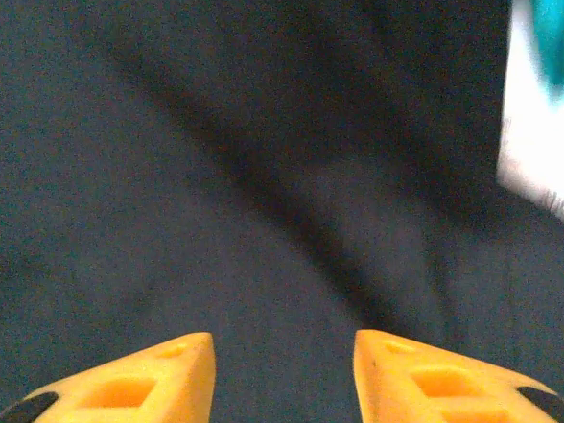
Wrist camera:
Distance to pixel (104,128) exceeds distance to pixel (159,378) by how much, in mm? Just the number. 87
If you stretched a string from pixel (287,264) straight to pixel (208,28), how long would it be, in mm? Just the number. 99
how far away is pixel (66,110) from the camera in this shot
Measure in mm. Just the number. 158
